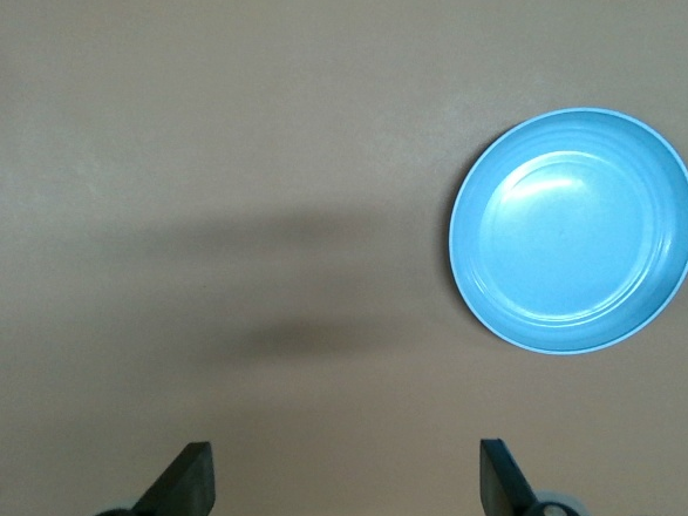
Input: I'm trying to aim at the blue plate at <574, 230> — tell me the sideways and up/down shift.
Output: Right: 177 mm, up: 77 mm.
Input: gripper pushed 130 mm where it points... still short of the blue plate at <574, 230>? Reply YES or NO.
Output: YES.
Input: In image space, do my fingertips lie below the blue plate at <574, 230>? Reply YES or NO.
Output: YES.
